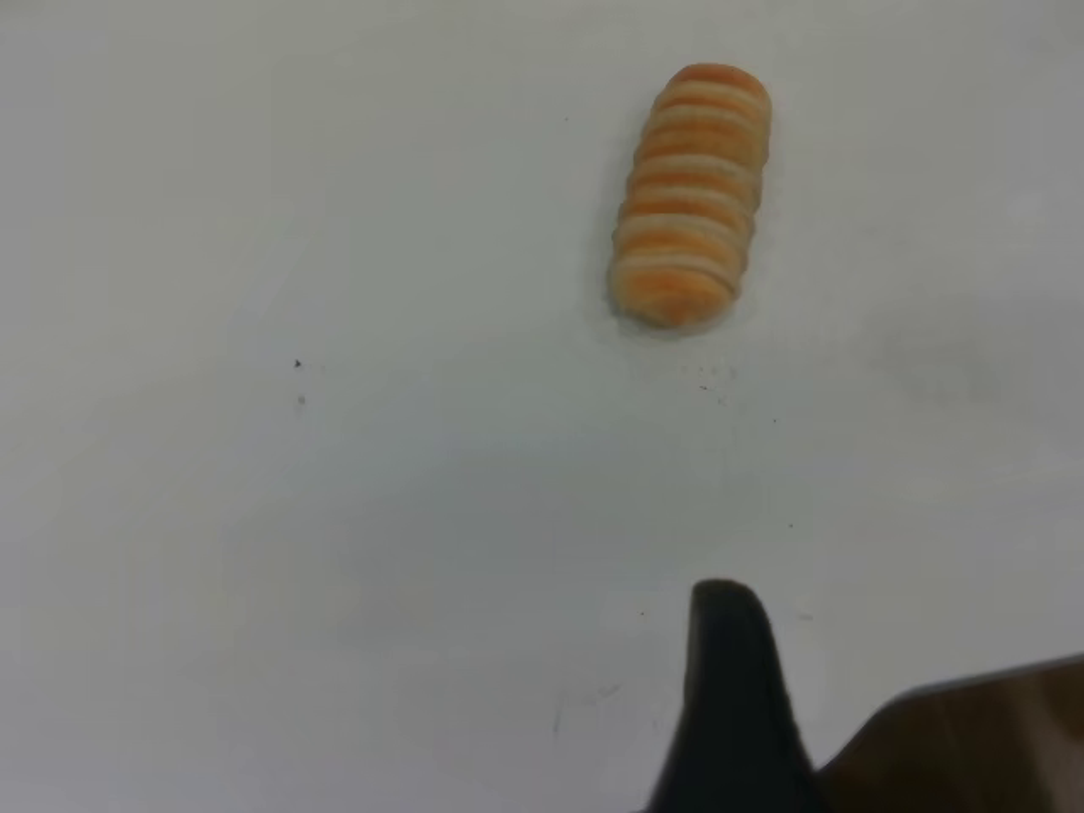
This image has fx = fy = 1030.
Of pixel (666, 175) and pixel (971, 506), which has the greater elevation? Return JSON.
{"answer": "pixel (666, 175)"}
